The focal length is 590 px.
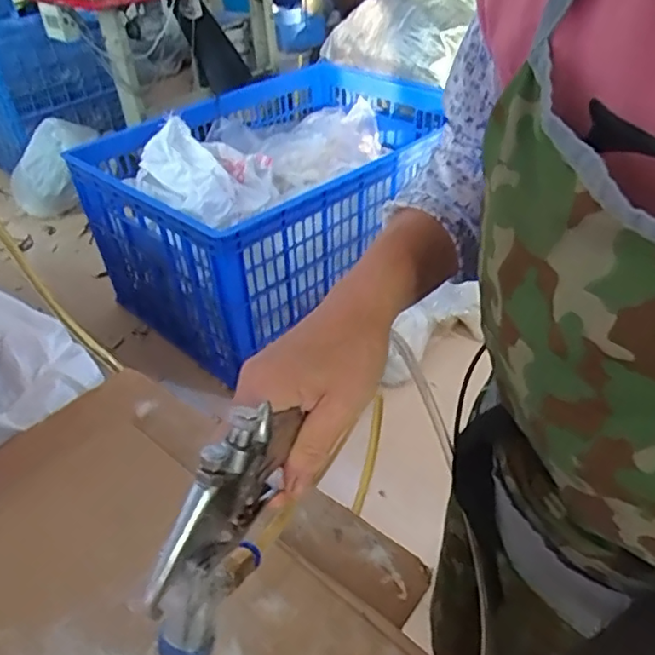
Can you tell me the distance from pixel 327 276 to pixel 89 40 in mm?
1574

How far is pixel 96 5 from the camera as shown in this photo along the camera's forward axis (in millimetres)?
2038

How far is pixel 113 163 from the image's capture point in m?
1.626

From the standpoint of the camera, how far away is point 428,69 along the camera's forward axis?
1.836m

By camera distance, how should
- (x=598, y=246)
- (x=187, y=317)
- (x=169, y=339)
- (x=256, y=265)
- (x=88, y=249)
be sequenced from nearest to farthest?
(x=598, y=246) < (x=256, y=265) < (x=187, y=317) < (x=169, y=339) < (x=88, y=249)

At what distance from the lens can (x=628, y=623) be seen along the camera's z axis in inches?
12.80

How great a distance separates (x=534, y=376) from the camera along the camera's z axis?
0.895 feet

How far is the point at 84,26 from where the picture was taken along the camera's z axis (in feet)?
7.371

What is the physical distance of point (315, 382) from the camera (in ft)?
0.997

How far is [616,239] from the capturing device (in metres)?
0.205

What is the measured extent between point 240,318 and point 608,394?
1217mm

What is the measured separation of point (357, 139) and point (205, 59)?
86.4 centimetres

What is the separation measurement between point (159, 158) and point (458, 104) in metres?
1.377

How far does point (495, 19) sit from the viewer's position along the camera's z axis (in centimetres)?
26.8

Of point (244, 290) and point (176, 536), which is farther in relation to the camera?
point (244, 290)

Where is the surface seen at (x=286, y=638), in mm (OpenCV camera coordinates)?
(-26, 194, 369)

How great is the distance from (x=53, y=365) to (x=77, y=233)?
166.0cm

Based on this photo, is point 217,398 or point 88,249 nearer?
point 217,398

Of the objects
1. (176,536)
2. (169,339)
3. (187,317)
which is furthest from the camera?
(169,339)

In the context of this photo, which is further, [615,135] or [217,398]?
[217,398]

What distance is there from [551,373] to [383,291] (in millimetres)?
109

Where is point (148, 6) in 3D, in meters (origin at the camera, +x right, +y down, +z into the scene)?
(-0.677, -1.216, 2.236)

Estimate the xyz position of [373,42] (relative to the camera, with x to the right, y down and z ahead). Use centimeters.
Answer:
(14.9, -92.5, 191.4)
